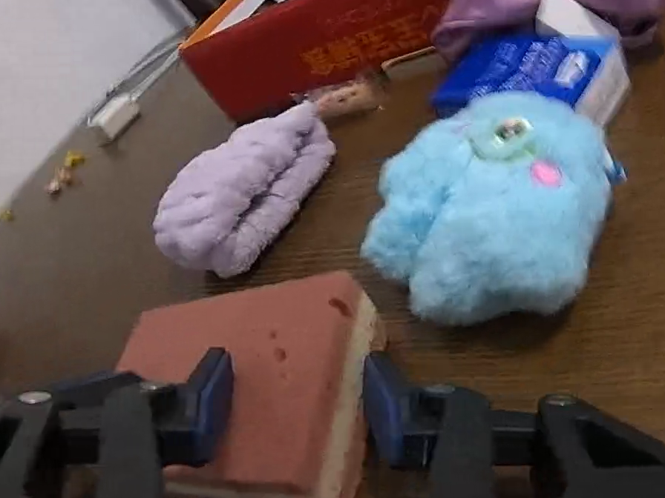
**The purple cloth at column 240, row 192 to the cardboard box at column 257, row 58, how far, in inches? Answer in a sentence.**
A string stretched from the purple cloth at column 240, row 192 to the cardboard box at column 257, row 58 would measure 5.9 inches.

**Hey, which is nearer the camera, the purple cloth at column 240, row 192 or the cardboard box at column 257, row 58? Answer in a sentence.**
Of the purple cloth at column 240, row 192 and the cardboard box at column 257, row 58, nearest the camera position is the purple cloth.

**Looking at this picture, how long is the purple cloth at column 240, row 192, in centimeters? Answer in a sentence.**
The longest visible dimension of the purple cloth at column 240, row 192 is 10.7 centimeters.

